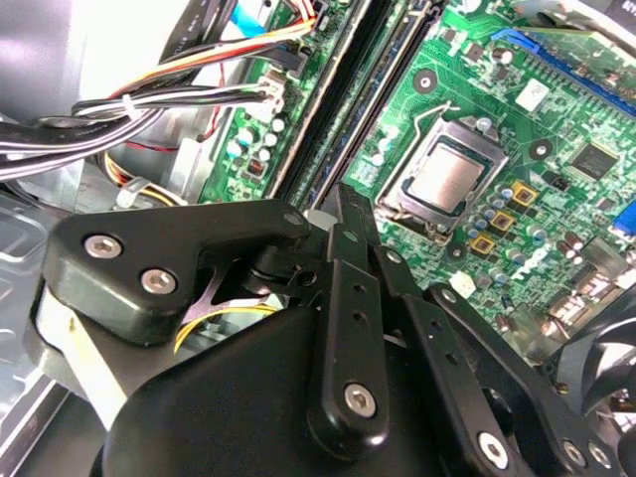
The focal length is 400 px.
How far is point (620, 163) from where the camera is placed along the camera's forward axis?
8.39 inches

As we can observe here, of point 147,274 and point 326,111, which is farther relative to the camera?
point 326,111

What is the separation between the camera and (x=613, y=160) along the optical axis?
0.210 meters

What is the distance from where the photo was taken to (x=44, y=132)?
0.481 feet

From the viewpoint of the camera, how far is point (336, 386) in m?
0.065

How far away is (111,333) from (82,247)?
1.7 centimetres

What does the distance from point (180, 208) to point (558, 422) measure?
10.1 cm

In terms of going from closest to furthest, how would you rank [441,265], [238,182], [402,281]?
1. [402,281]
2. [238,182]
3. [441,265]

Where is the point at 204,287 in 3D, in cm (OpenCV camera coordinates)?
(-2.9, 1.3, 10.0)

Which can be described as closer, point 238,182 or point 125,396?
point 125,396

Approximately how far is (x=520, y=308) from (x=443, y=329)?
0.203 meters

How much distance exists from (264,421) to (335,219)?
0.092 meters

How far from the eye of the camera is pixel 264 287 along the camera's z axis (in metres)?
0.112

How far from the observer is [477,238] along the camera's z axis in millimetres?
235

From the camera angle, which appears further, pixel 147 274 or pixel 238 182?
pixel 238 182

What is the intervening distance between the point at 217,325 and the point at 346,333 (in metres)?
0.237

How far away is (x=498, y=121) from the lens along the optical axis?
20.5cm

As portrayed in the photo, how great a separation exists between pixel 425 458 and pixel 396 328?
0.119 ft

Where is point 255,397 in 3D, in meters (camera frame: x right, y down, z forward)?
(-0.010, 0.027, 0.065)

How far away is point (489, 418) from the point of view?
74 millimetres

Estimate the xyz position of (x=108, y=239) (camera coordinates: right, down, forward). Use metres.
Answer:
(-0.041, 0.001, 0.076)

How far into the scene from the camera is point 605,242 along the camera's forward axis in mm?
236

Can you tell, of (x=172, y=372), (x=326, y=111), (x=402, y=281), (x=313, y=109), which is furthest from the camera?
(x=326, y=111)
